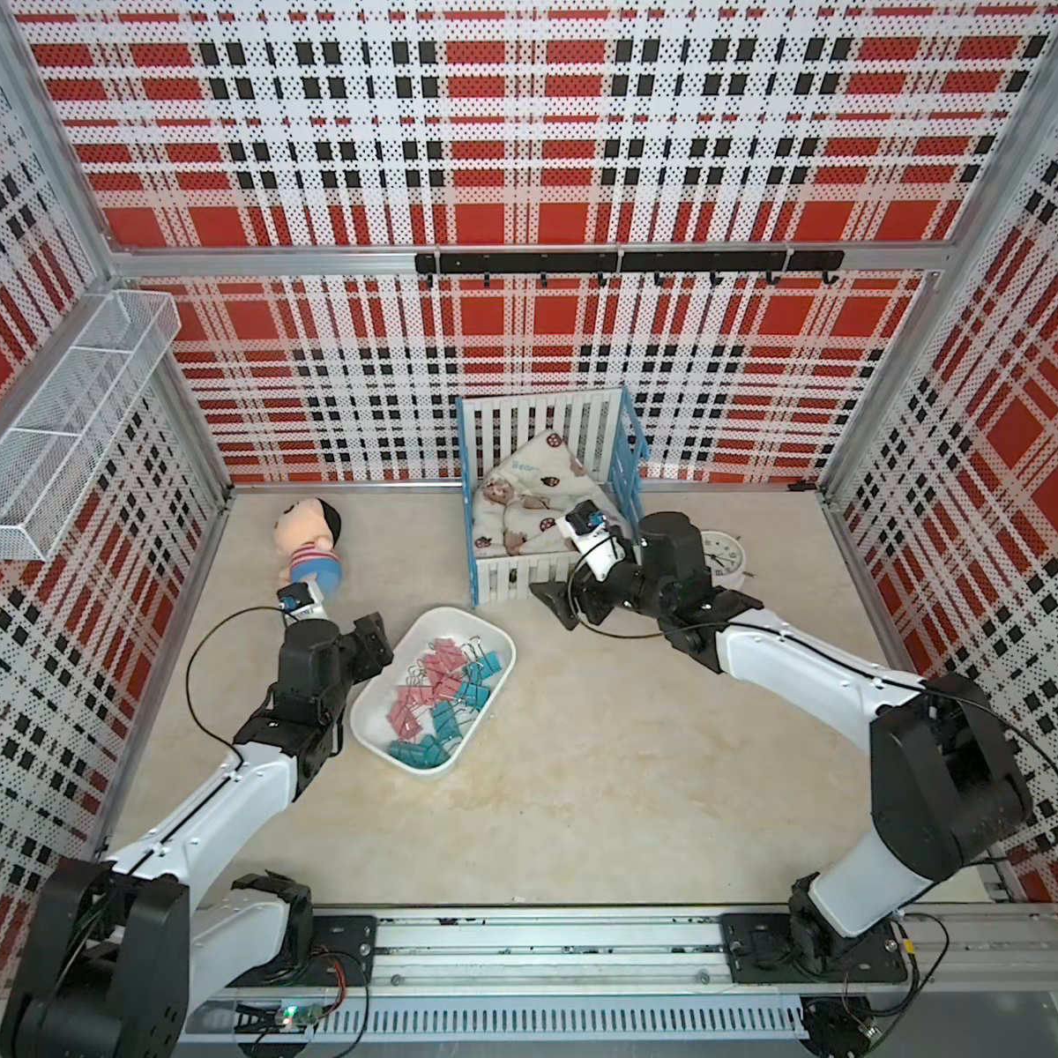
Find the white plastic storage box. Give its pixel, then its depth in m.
(424, 711), 0.935 m
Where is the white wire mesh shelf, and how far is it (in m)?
(16, 507), 0.694 m
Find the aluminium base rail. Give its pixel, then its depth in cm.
(384, 977), 73.4 cm
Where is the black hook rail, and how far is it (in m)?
(769, 263), 0.904 m
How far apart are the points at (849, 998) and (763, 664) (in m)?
0.431
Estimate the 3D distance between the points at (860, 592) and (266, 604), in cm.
94.1
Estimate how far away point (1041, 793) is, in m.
0.803
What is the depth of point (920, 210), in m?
0.885
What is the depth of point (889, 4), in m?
0.713
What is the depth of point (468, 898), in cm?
79.2
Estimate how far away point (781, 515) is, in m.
1.211
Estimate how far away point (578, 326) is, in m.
1.032
